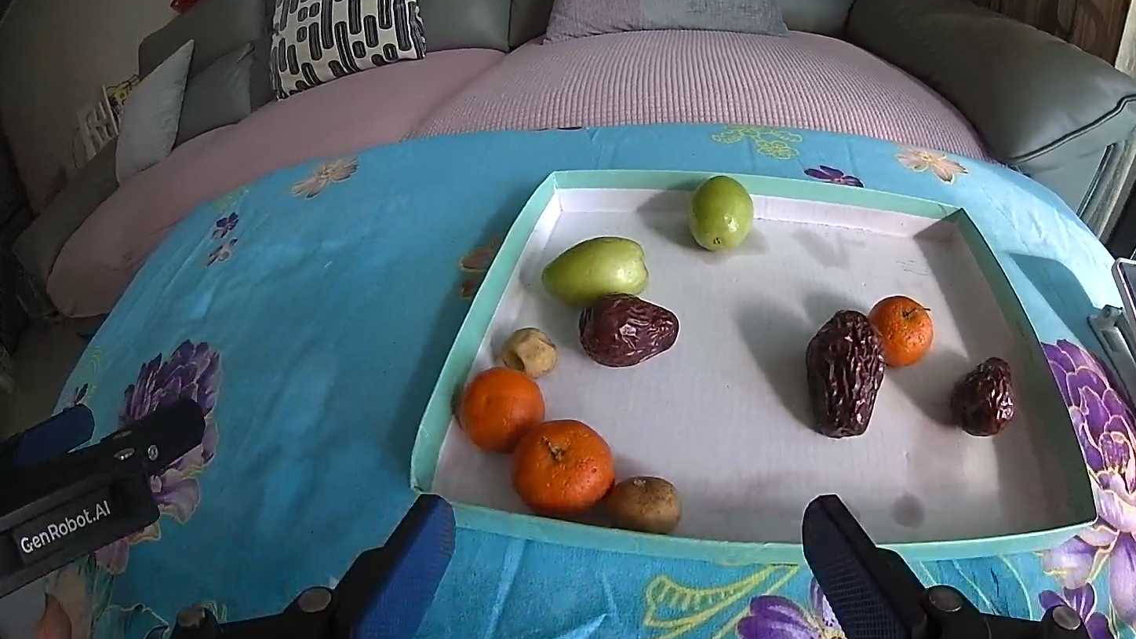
Is the large wrinkled dark-red date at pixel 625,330 more than 7cm in width? (Y/N)
N
The brown fruit at pixel 843,356 is the target. Which way does the large wrinkled dark-red date have to move in the image to reach it, right or left?
Right
